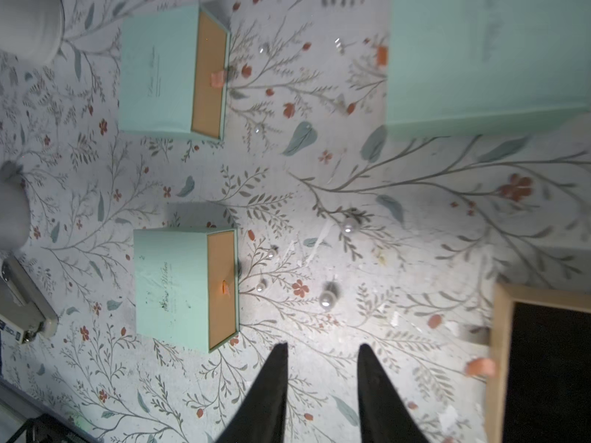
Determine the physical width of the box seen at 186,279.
0.095 m
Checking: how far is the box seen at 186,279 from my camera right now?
0.205 m
